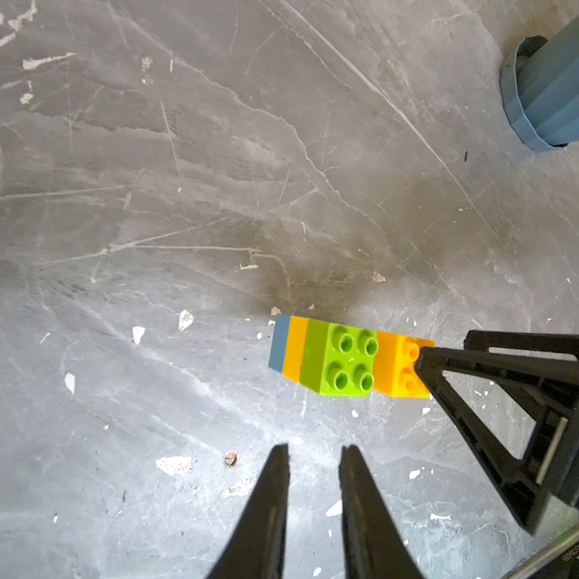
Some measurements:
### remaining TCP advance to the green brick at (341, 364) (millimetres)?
Something like 76 millimetres.

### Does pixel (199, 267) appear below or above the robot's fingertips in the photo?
Pixel (199, 267) appears above the robot's fingertips in the photo.

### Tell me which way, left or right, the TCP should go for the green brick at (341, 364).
For the green brick at (341, 364), it's right.

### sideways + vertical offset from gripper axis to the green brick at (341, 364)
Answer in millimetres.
Move the gripper 17 millimetres right and 29 millimetres down.

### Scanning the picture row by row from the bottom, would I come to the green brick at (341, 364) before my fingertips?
No.

